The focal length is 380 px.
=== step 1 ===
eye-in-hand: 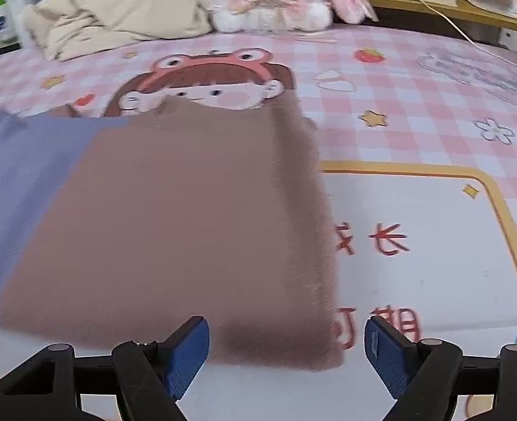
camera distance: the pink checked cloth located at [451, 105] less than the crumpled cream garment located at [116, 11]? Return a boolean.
true
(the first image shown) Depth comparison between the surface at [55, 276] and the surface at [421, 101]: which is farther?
surface at [421, 101]
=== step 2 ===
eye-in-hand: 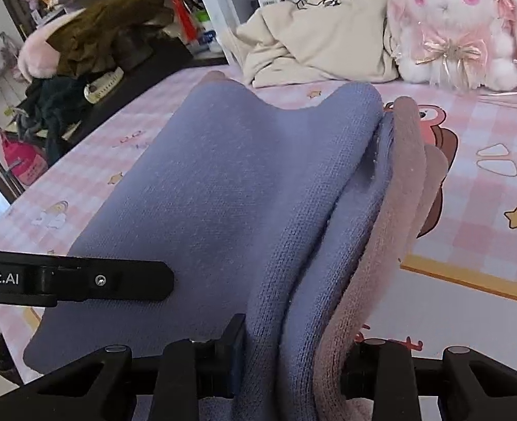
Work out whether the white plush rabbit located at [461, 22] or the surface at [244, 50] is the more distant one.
surface at [244, 50]
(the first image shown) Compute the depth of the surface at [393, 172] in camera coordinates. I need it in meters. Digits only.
0.289
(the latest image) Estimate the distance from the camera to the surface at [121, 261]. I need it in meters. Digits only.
0.144
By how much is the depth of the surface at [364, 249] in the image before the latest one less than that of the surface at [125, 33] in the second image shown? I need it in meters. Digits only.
0.525
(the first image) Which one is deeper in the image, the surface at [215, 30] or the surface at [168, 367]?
surface at [215, 30]
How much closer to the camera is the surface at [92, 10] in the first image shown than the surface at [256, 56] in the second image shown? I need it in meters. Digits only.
0.122
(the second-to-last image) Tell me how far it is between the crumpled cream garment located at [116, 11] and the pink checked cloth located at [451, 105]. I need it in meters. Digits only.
0.468
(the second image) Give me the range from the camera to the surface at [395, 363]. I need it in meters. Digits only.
0.079
